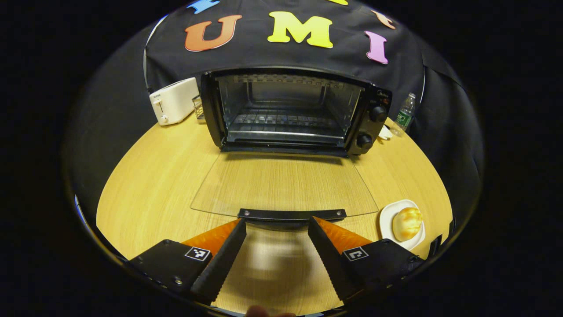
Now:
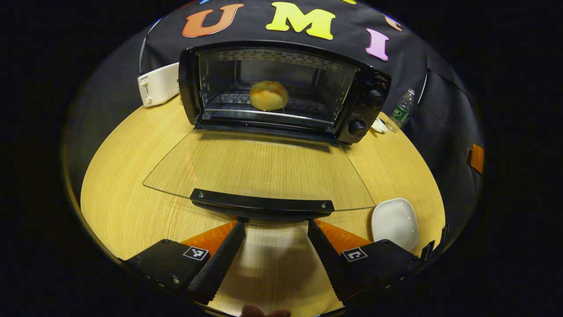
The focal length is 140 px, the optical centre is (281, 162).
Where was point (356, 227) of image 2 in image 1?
[366, 228]
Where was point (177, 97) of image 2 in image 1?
[193, 115]
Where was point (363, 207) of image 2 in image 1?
[372, 211]
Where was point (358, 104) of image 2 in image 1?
[364, 120]
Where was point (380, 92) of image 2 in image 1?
[383, 108]
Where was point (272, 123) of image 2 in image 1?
[289, 142]
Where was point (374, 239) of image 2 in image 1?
[383, 237]
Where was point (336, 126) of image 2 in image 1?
[346, 141]
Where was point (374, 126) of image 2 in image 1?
[380, 134]
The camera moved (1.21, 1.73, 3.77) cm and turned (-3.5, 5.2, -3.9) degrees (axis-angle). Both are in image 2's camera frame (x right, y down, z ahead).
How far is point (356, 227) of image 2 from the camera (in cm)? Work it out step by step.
In image 1: (366, 228)
Lens distortion: too large to triangulate
Depth ≈ 14.6 cm
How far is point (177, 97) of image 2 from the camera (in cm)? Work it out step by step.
In image 1: (193, 115)
Lens distortion: too large to triangulate
Depth ≈ 38.1 cm
